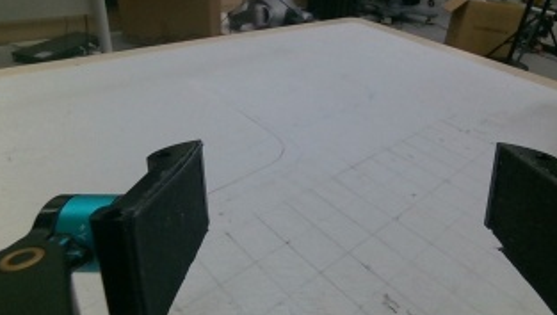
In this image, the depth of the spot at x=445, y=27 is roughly 320.3 cm.
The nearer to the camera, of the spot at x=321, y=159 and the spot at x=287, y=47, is the spot at x=321, y=159.
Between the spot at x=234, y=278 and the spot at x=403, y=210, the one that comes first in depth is the spot at x=234, y=278.
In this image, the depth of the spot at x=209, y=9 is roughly 217.3 cm.
